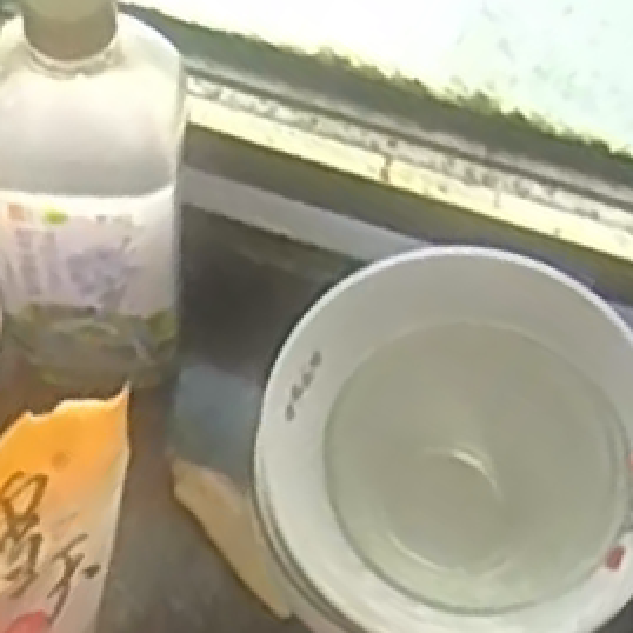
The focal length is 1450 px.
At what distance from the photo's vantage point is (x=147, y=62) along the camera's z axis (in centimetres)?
57.9

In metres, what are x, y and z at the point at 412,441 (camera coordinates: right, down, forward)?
(0.041, 0.053, 0.620)

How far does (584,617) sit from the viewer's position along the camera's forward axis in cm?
59.4

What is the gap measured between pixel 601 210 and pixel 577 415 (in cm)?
9.7

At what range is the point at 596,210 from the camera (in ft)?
2.150

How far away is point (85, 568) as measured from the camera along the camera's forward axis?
554mm

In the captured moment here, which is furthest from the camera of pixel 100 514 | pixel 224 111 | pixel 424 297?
pixel 224 111

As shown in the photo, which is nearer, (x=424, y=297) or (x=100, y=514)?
(x=100, y=514)

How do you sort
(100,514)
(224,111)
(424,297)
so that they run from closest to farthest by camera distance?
1. (100,514)
2. (424,297)
3. (224,111)

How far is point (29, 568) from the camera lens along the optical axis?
1.739ft

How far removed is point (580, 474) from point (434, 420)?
6.6 cm

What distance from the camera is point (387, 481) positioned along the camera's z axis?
0.620m

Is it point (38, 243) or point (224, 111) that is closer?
point (38, 243)

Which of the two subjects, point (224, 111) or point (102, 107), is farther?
point (224, 111)

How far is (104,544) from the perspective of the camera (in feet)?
1.832

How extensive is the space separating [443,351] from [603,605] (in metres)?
0.123

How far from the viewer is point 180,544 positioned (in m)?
0.690

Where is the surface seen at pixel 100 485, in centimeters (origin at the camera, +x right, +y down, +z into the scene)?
(-8.2, 6.4, 54.2)

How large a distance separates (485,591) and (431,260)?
138mm

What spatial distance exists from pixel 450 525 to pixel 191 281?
0.189 meters

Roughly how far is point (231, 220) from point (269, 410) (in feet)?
0.484

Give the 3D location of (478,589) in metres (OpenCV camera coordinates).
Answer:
(0.066, 0.111, 0.589)

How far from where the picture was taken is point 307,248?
0.708m
